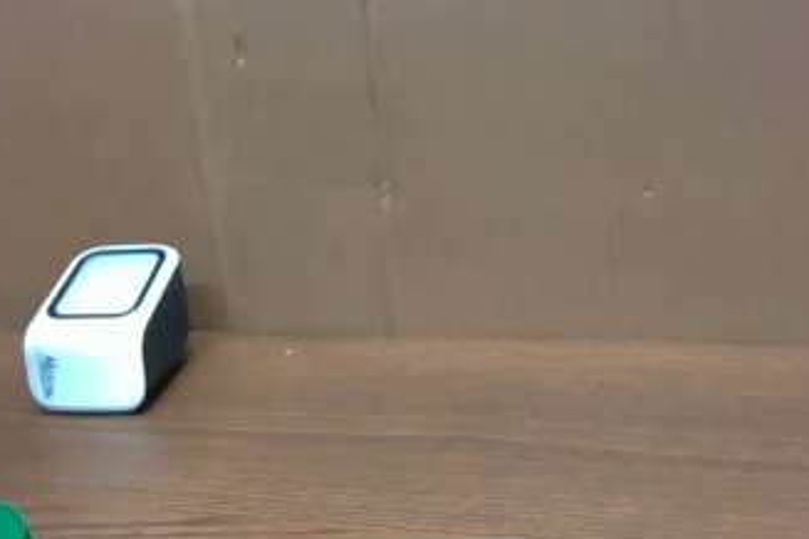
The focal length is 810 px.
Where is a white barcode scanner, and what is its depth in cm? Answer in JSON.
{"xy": [105, 332], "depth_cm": 54.9}
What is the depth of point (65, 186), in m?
0.684
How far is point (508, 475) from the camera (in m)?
0.461
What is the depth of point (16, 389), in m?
0.621
